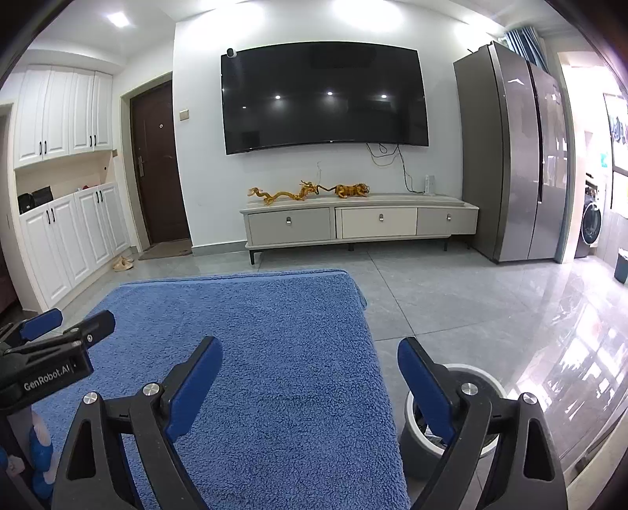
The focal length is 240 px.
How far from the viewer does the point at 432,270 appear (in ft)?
4.863

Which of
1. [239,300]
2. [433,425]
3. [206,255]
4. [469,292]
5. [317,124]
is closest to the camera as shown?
[433,425]

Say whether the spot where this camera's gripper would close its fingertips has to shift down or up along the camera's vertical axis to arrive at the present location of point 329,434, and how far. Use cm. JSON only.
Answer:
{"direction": "down", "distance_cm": 11.6}

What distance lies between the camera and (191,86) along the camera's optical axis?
53.52 inches

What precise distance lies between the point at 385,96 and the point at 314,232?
3.967 feet

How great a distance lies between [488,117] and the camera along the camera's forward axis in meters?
1.139

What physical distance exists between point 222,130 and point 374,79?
123.6cm

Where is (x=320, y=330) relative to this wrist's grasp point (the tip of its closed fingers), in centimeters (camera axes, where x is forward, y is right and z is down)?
(20.6, 1.4, 4.4)

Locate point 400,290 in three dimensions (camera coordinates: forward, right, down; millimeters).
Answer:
(1304, 509, 93)

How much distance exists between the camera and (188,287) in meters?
0.471

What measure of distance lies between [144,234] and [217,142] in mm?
1667

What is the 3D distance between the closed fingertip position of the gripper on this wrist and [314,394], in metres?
0.142

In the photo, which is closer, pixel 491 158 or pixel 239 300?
pixel 239 300

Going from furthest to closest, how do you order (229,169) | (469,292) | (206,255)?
(206,255) > (229,169) > (469,292)

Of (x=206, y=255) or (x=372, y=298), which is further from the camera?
(x=206, y=255)

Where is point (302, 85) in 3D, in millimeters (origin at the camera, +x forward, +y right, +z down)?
(1366, -55, -1373)

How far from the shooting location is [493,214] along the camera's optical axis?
1.411 m

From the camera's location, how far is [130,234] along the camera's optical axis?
2295 millimetres

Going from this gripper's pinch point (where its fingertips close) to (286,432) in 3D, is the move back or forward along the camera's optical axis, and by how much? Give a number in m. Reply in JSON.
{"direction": "forward", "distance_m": 0.066}

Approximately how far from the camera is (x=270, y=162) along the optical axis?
1.676m

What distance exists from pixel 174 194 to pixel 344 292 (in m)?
2.645

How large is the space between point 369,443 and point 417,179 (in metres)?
2.005

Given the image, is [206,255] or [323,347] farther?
[206,255]

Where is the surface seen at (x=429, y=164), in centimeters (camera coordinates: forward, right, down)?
(168.7, 99.6, -90.6)

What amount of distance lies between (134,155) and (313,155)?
2242mm

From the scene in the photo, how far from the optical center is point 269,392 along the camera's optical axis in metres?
0.239

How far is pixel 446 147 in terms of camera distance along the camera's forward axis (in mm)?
1613
